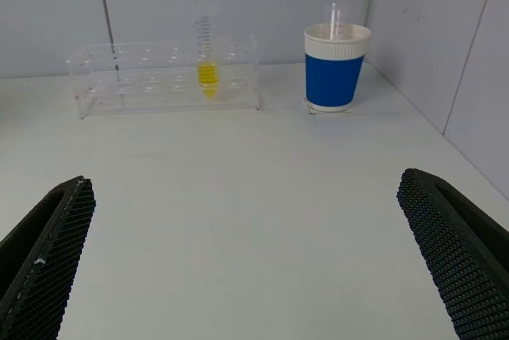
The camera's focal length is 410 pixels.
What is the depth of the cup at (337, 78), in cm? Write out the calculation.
True size ≈ 10.6 cm
Endpoints: (337, 24), (337, 111)
Size in the image = 111 − 24 = 87 px
Depth = focal length × true size / size in the image = 410 × 10.6 / 87 = 50.0 cm
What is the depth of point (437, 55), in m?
0.46
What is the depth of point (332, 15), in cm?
60.5
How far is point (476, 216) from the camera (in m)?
0.09
